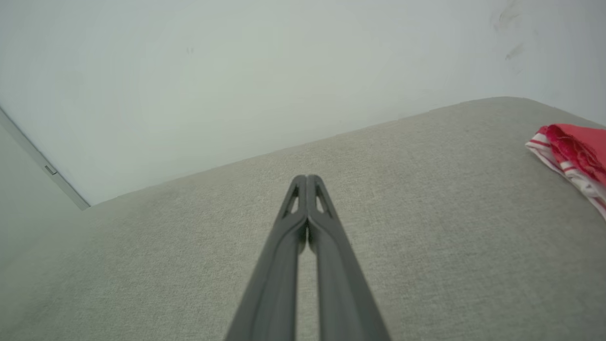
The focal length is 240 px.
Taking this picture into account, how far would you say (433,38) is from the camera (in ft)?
1.751

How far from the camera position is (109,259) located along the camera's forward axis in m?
0.342

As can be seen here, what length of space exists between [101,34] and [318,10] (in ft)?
1.782

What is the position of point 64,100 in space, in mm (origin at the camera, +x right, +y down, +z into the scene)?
(-700, -206, 669)

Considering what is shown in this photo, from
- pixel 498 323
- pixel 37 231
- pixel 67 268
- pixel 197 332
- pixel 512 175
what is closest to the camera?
pixel 498 323

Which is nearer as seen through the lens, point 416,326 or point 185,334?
point 416,326

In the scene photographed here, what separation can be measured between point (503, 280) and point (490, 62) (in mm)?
584

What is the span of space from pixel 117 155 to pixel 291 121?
1.901 ft

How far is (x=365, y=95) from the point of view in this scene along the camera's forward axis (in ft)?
1.991

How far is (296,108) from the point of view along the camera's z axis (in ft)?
2.086

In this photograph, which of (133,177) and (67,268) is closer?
(67,268)

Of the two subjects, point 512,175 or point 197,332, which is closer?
point 197,332

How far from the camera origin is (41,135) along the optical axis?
0.734 meters

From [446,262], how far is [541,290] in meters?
0.063

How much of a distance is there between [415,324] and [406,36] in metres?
0.575

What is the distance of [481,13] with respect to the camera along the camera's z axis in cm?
50.3

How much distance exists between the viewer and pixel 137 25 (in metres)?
0.559

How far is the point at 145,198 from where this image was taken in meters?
0.510

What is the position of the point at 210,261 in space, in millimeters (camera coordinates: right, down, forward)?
(-106, 105, 274)

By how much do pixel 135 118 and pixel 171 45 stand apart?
25.1 cm

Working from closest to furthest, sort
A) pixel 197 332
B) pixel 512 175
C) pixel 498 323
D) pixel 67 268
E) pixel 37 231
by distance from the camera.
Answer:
pixel 498 323 < pixel 197 332 < pixel 512 175 < pixel 67 268 < pixel 37 231

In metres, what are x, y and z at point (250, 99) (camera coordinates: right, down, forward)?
(-0.140, -0.190, 0.633)

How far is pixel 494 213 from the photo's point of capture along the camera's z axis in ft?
0.724
